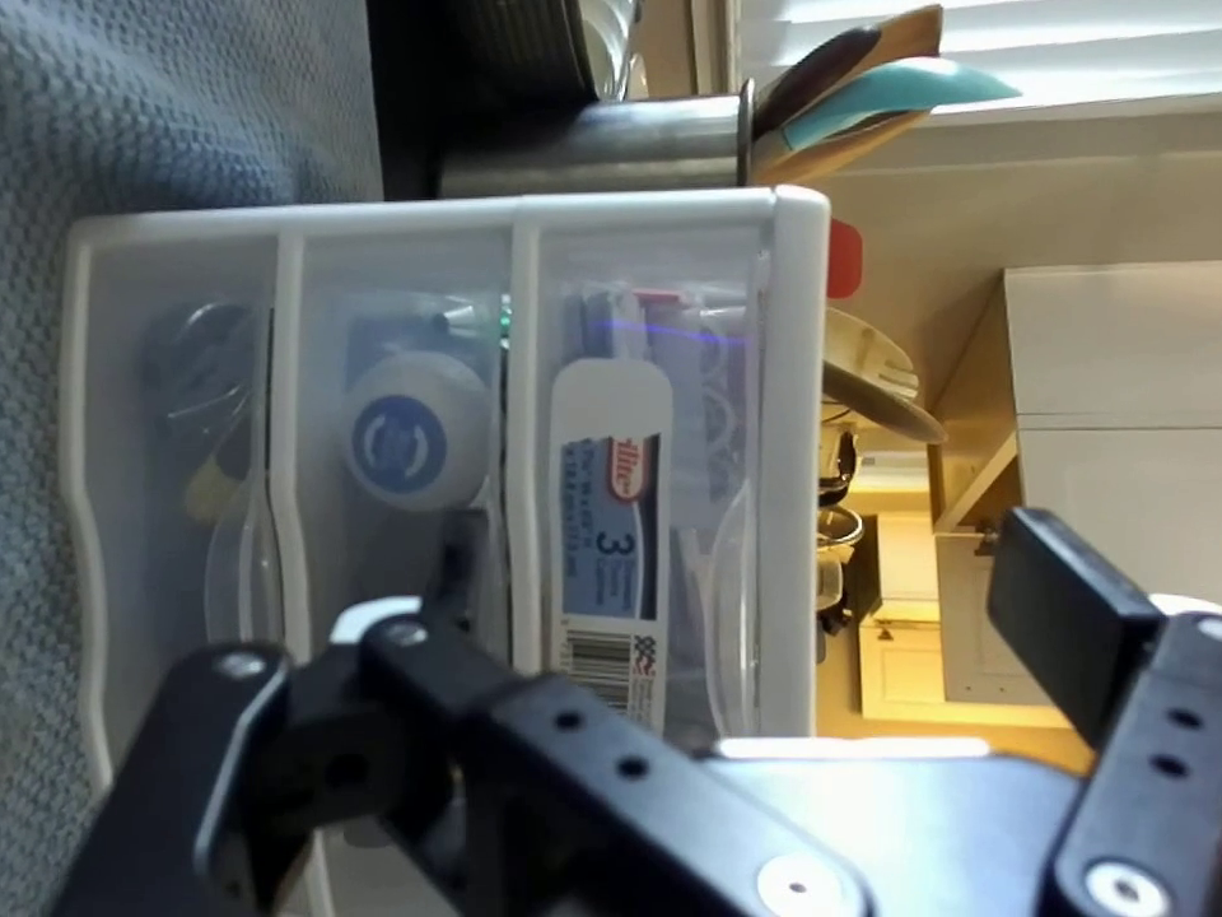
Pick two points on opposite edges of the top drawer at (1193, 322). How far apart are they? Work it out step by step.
Physical span ≈ 26.3 cm
Edges: (1193, 263), (1194, 424)
Span in pixels = √((1194 - 1193)² + (424 - 263)²) = 161 px
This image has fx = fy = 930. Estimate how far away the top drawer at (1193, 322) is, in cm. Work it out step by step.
Depth = focal length · physical span / span in pixels = 930 · 26.3 / 161 = 151.9 cm
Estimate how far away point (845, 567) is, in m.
2.911
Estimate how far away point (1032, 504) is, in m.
1.500
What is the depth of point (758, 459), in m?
0.182
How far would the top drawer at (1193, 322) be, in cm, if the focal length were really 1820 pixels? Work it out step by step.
Depth = focal length · physical span / span in pixels = 1820 · 26.3 / 161 = 297.3 cm
